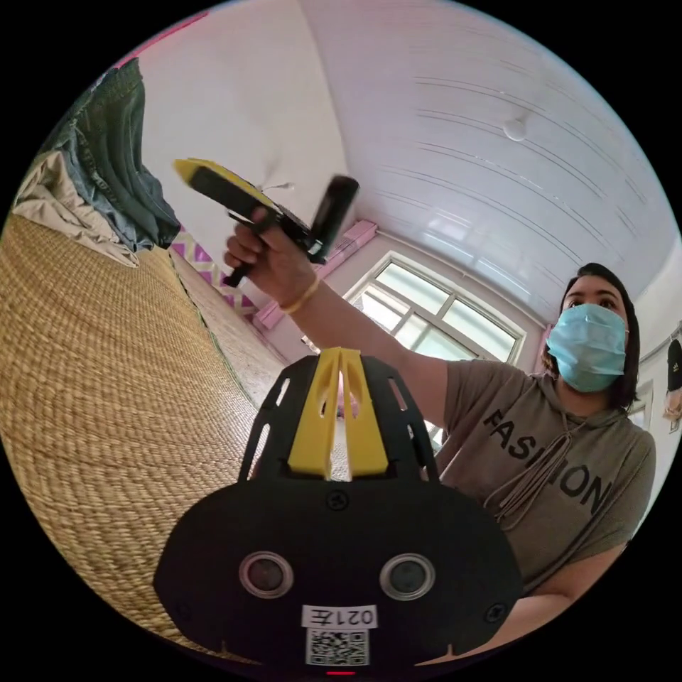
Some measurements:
Behind the point at <524, 346>, at a greater camera distance, sits the point at <362, 249>, by 1.07 m.
Relative to the camera, the point at <455, 296> sits at a depth of 2.69 m.
The depth of the point at <200, 246> is 1.78 m.
Looking at the point at <342, 285> and the point at <493, 192>, the one further back is the point at <342, 285>.
